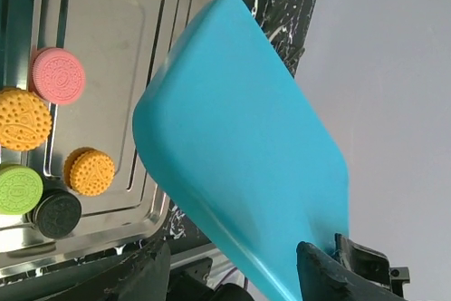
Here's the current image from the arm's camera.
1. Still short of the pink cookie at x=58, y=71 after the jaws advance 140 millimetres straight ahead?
Yes
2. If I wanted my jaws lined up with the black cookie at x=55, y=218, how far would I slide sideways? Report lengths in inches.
Left: 6.7 inches
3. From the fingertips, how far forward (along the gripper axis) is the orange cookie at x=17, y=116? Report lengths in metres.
Approx. 0.144 metres
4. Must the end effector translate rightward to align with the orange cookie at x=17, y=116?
No
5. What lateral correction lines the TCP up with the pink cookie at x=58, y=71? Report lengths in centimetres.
Left: 15.0 centimetres
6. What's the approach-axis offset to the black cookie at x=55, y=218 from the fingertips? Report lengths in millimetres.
Approx. 120 millimetres
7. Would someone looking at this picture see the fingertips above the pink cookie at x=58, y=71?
No
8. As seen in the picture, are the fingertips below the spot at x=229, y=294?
No
